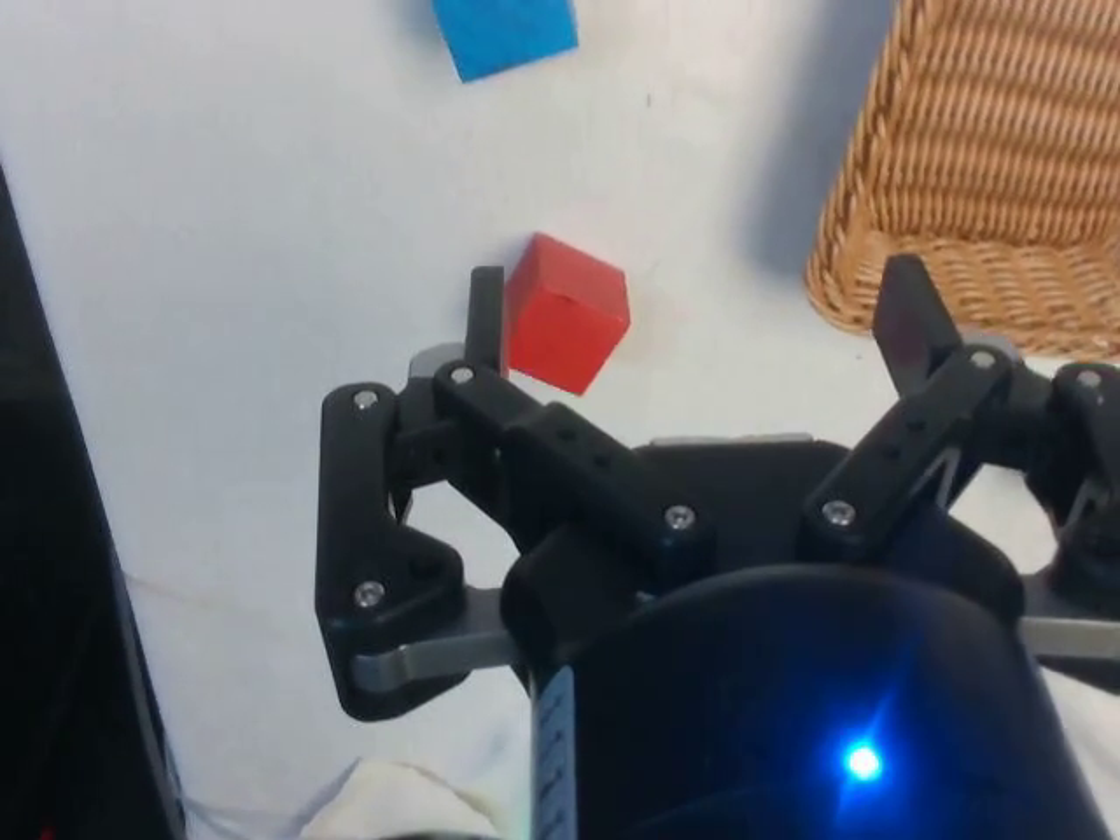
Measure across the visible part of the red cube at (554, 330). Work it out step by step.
Real span ≈ 6.6 cm
Edge pixels: (532, 377), (589, 256)
Apparent span = √((589 - 532)² + (377 - 256)²) = 134 px
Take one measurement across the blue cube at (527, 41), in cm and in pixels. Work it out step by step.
Real span ≈ 5.0 cm
Edge pixels: (445, 41), (576, 41)
Apparent span = 576 - 445 = 131 px
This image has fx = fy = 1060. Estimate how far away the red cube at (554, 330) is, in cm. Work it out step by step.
Depth = focal length · real span / apparent span = 1060 · 6.6 / 134 = 52.2 cm
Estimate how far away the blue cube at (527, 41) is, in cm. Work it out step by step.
Depth = focal length · real span / apparent span = 1060 · 5.0 / 131 = 40.5 cm
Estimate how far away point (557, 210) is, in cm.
51.5
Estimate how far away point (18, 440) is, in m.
1.388
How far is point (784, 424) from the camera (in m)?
0.604
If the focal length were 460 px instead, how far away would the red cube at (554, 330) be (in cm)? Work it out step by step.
Depth = focal length · real span / apparent span = 460 · 6.6 / 134 = 22.7 cm
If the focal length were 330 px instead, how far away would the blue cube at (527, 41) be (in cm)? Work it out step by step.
Depth = focal length · real span / apparent span = 330 · 5.0 / 131 = 12.6 cm
